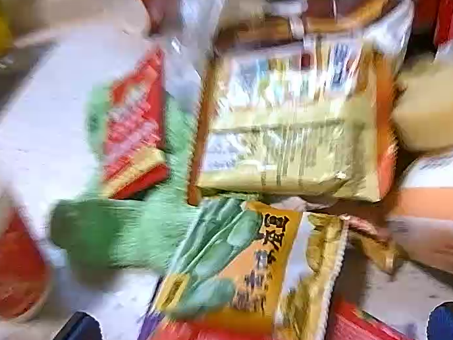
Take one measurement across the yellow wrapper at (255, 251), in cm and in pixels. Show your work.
True size: about 5.6 cm
Opposite edges: (237, 330), (266, 205)
Apparent size = sqrt((266 - 237)^2 + (330 - 205)^2) = 128 px
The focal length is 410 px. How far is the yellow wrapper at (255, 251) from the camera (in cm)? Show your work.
Distance = focal length * true size / apparent size = 410 * 5.6 / 128 = 17.9 cm
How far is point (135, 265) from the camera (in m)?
0.213
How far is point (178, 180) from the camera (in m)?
0.219
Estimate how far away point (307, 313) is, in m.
0.154
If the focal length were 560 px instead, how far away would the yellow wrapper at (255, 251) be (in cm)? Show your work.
Distance = focal length * true size / apparent size = 560 * 5.6 / 128 = 24.5 cm
